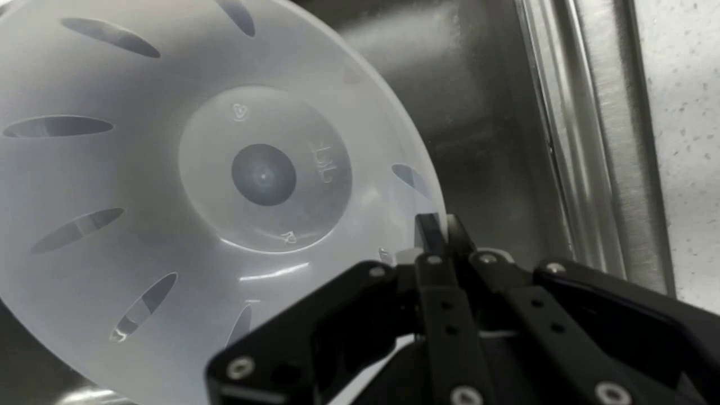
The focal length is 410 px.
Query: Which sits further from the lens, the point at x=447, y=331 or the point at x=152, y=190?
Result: the point at x=152, y=190
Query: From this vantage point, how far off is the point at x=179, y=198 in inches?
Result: about 9.6 in
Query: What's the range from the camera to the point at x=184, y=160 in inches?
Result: about 9.5 in
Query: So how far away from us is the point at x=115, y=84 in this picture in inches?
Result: about 7.6 in
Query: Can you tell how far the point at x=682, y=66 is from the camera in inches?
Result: about 8.7 in
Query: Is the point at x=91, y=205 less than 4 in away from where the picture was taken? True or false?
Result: false
